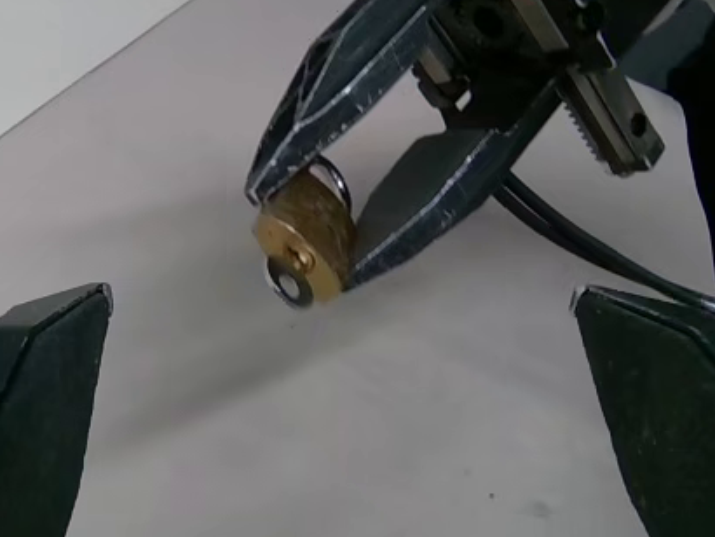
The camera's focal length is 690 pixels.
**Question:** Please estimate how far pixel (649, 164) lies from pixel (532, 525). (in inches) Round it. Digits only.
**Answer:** 6

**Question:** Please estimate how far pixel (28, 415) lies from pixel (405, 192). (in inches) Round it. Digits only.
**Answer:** 4

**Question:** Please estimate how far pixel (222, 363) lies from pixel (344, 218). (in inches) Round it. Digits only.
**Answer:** 5

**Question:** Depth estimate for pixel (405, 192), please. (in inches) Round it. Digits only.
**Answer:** 6

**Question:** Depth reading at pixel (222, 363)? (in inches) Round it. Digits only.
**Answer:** 10

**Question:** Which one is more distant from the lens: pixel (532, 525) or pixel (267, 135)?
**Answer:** pixel (532, 525)

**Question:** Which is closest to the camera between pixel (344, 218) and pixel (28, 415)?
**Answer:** pixel (28, 415)

